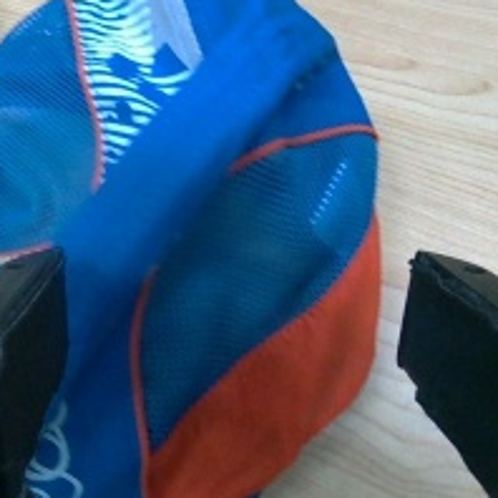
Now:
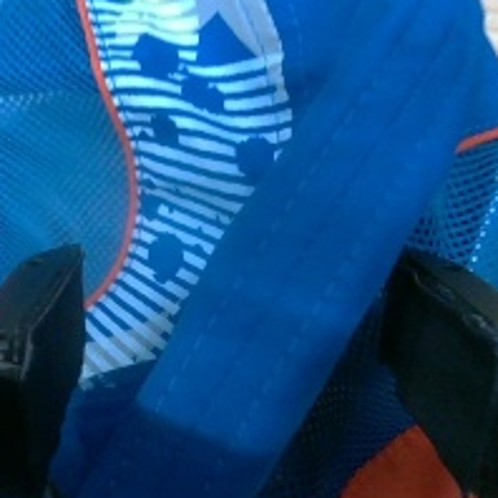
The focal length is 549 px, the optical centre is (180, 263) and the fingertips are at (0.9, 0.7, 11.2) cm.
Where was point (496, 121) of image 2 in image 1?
[343, 122]
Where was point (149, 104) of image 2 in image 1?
[115, 94]
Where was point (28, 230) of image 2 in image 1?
[22, 189]
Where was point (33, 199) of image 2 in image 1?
[28, 166]
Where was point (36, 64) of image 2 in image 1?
[41, 68]
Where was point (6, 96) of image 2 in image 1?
[17, 90]
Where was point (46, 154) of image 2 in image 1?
[41, 133]
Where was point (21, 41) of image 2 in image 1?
[31, 59]
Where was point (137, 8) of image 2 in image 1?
[114, 39]
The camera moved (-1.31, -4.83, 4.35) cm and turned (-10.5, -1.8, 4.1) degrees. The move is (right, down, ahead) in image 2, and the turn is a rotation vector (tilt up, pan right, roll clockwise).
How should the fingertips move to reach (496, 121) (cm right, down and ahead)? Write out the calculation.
Same point in image 1: (343, 122)
Lens distortion: small
Corrected for the turn = (343, 122) rotated by (10.5, 1.8, -4.1) degrees = (359, -7)
Parallax in x = 359 − 496 = -137 px
Pixels from centre = 359 − 180 = 179 px
Depth = (focal length × move right − pixels from centre × move ahead) / parallax = (549 × (-1.31) − 179 × 4.35) / (-137) = (-719.19 − 778.65) / (-137) = -1497.84 / (-137) = 10.9 cm
Right of the camera = (x − centre x) × depth / focal length = (496 − 180) × 10.9 / 549 = 6.3 cm
Down from the camera = (y − centre y) × depth / focal length = (121 − 263) × 10.9 / 549 = -2.8 cm
Offset = (right, down, depth) − fingertips = (6.3, -2.8, 10.9) − (0.9, 0.7, 11.2) = (5.4, -3.5, -0.3) cm
Would the fingertips close on that exact spot? no
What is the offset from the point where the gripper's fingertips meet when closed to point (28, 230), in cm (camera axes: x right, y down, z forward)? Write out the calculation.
Same point in image 1: (22, 189)
Lens distortion: small
Corrected for the turn = (22, 189) rotated by (10.5, 1.8, -4.1) degrees = (26, 95)
Parallax in y = 95 − 230 = -135 px
Pixels from centre = 95 − 263 = -168 px
Depth = (focal length × move down − pixels from centre × move ahead) / parallax = (549 × (-4.83) − (-168) × 4.35) / (-135) = (-2651.67 − (-730.8)) / (-135) = -1920.87 / (-135) = 14.2 cm
Right of the camera = (x − centre x) × depth / focal length = (28 − 180) × 14.2 / 549 = -3.9 cm
Down from the camera = (y − centre y) × depth / focal length = (230 − 263) × 14.2 / 549 = -0.9 cm
Offset = (right, down, depth) − fingertips = (-3.9, -0.9, 14.2) − (0.9, 0.7, 11.2) = (-4.8, -1.6, 3.0) cm
Would the fingertips close on that exact spot? no
